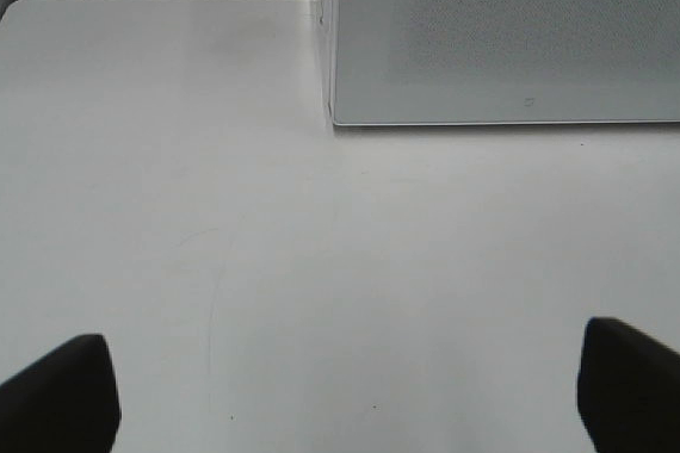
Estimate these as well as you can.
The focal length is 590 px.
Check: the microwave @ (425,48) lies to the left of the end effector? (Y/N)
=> N
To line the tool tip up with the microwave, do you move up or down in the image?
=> up
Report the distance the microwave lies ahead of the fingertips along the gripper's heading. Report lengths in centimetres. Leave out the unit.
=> 39.4
